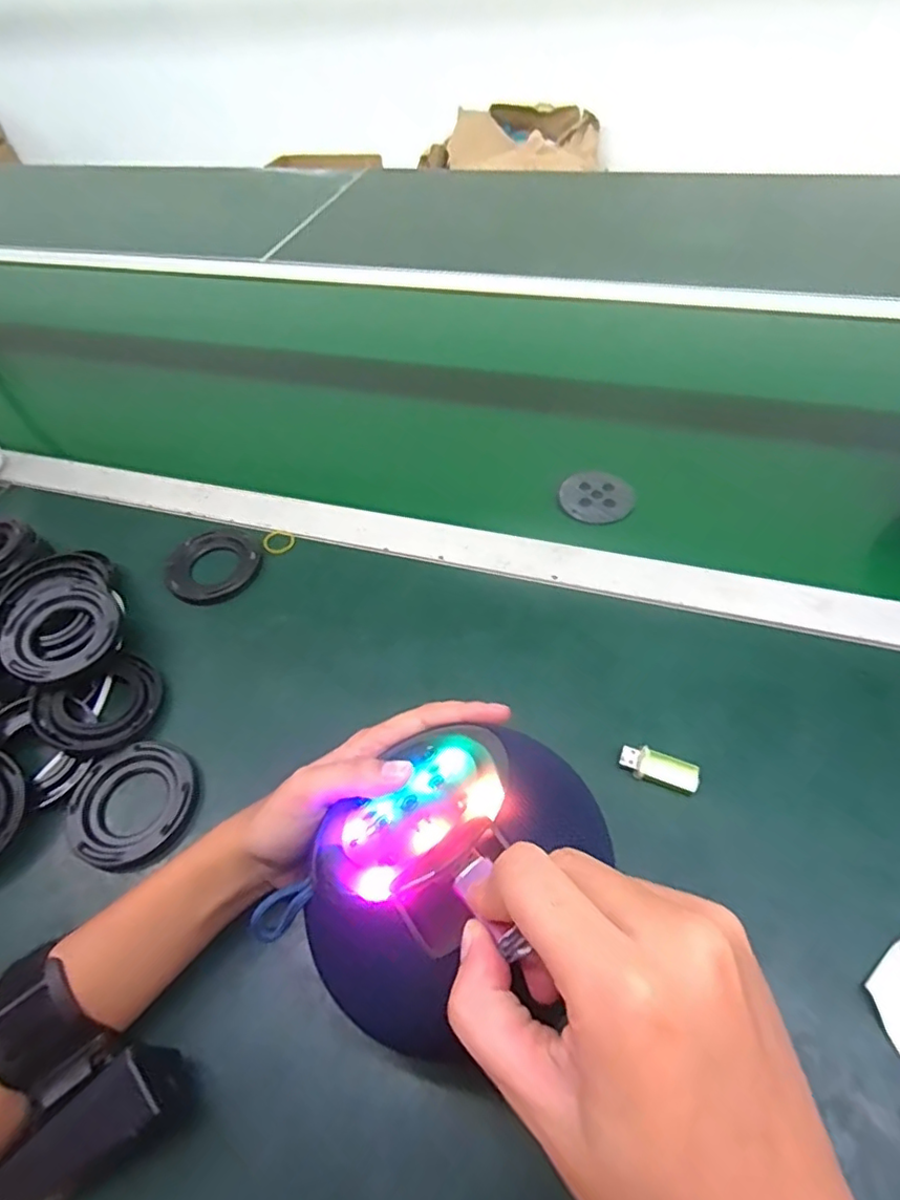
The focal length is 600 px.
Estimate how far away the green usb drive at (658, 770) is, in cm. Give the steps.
Endpoints: (619, 755), (699, 781)
Real size ≈ 5.0 cm
Size in pixels = √((699 - 619)² + (781 - 755)²) = 84 px
Depth = focal length × real size / size in pixels = 600 × 5.0 / 84 = 35.7 cm
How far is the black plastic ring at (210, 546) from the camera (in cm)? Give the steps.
Endpoints: (164, 568), (261, 568)
Real size ≈ 7.8 cm
Size in pixels = 261 - 164 = 97 px
Depth = focal length × real size / size in pixels = 600 × 7.8 / 97 = 48.2 cm
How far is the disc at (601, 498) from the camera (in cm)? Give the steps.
Endpoints: (557, 498), (635, 498)
Real size ≈ 6.7 cm
Size in pixels = 635 - 557 = 78 px
Depth = focal length × real size / size in pixels = 600 × 6.7 / 78 = 51.5 cm
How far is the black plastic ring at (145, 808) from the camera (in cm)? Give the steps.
Endpoints: (67, 802), (198, 802)
Real size ≈ 8.0 cm
Size in pixels = 198 - 67 = 131 px
Depth = focal length × real size / size in pixels = 600 × 8.0 / 131 = 36.6 cm
